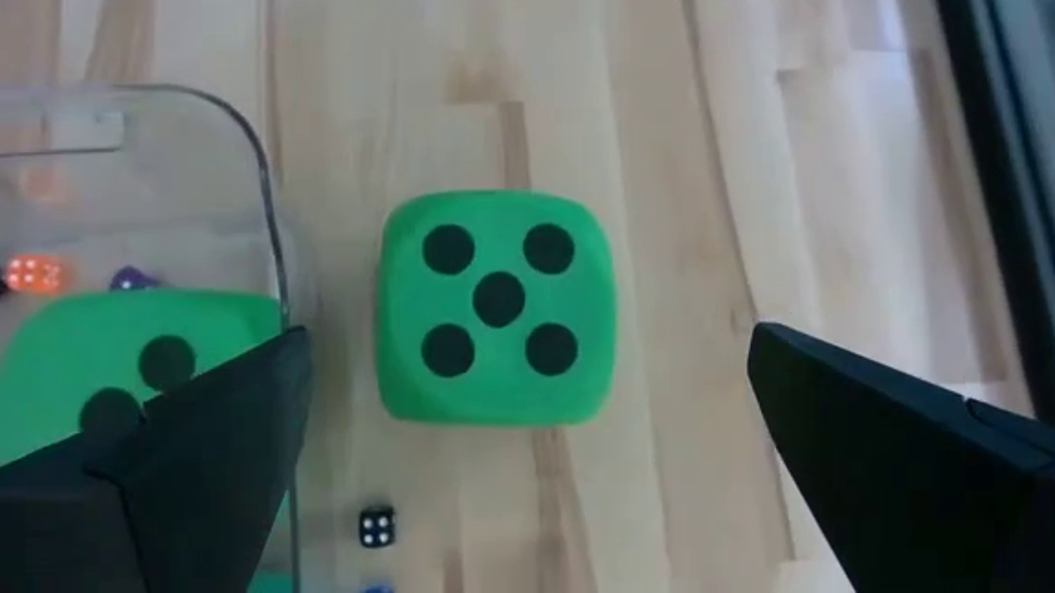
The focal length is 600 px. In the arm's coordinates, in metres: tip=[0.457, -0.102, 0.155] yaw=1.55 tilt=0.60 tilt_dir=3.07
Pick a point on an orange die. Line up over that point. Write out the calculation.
Orange die: at (37, 272)
Spot straight below the gripper: (515, 383)
Offset right in the picture: about -0.203 m
Offset up in the picture: about 0.049 m
Picture right, in the arm's axes = (cos(yaw), sin(yaw)) = (cos(1.55), sin(1.55)) = (0.021, 1.000)
Picture up, in the arm's axes = (-sin(yaw), cos(yaw)) = (-1.000, 0.021)
Move = offset right * picture right + offset up * picture up = -0.203 * (0.021, 1.000) + 0.049 * (-1.000, 0.021) = (-0.053, -0.202) m
New position = tip + move = (0.457, -0.102) + (-0.053, -0.202) = (0.404, -0.304) m
Length of the move = sqrt((-0.053)^2 + (-0.202)^2) = 0.209 m
Lined up to begin with (within 0.02 m)? 0.209 >= 0.02, so no
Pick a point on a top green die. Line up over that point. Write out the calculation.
Top green die: at (498, 305)
Spot straight below the gripper: (515, 383)
Offset right in the picture: about -0.006 m
Offset up in the picture: about 0.025 m
Picture right, in the arm's axes = (cos(yaw), sin(yaw)) = (cos(1.55), sin(1.55)) = (0.021, 1.000)
Picture up, in the arm's axes = (-sin(yaw), cos(yaw)) = (-1.000, 0.021)
Move = offset right * picture right + offset up * picture up = -0.006 * (0.021, 1.000) + 0.025 * (-1.000, 0.021) = (-0.025, -0.005) m
New position = tip + move = (0.457, -0.102) + (-0.025, -0.005) = (0.432, -0.107) m
Length of the move = sqrt((-0.025)^2 + (-0.005)^2) = 0.025 m
Lined up to begin with (within 0.02 m)? 0.025 >= 0.02, so no
